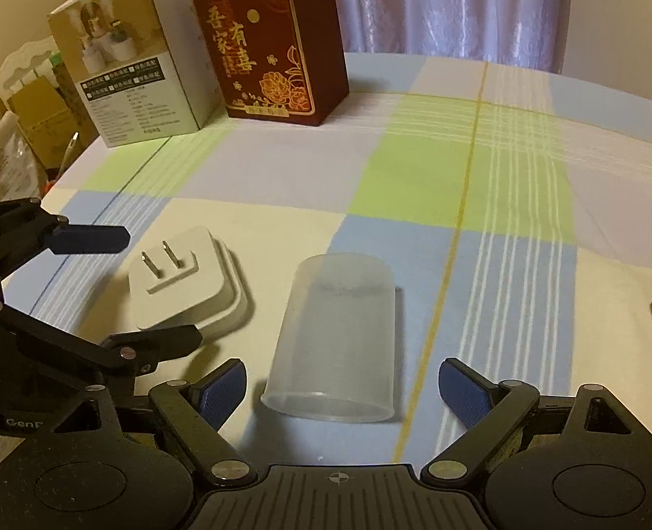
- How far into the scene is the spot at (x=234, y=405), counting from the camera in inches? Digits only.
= 4.6
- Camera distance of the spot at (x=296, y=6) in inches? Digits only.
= 8.7
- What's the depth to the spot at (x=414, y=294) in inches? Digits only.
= 7.4
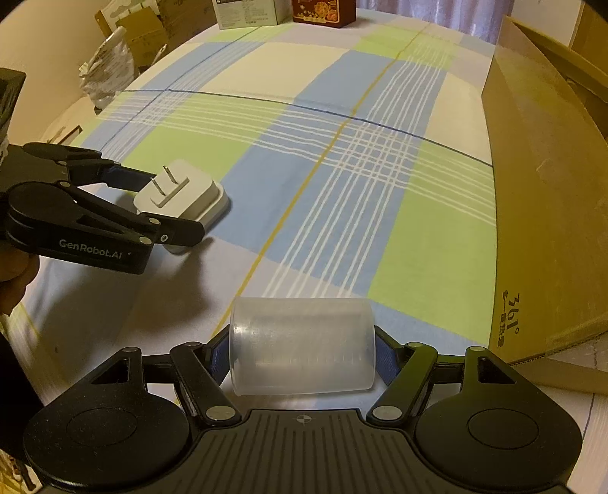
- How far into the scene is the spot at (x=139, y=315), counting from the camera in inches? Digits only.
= 7.2
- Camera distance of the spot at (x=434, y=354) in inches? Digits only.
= 3.4
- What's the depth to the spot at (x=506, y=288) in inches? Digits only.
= 5.9
